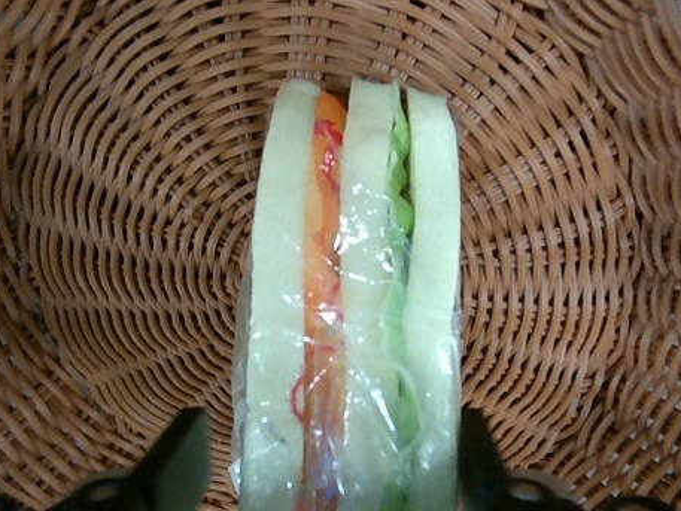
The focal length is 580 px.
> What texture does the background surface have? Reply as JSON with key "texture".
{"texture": "woven"}
> Along the viewing direction, how far away is the sandwich at 352,356 in inches?
5.0 inches
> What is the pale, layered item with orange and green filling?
It is a sandwich.
> How far back from the lens is the spot at 550,90 in inches?
6.4 inches
> Okay, how far behind the spot at 377,108 does the reddish-brown wicker basket at 91,178 sit in inches?
2.2 inches
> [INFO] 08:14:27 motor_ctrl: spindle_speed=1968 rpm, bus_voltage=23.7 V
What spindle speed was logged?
The logged spindle speed was 1968 rpm.
> Which is nearer in depth, the spot at 11,416 or the spot at 480,292?
The spot at 480,292
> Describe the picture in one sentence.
A sandwich in clear plastic wrap lies in a brown wicker basket, with dark gripper fingers at the bottom edge.
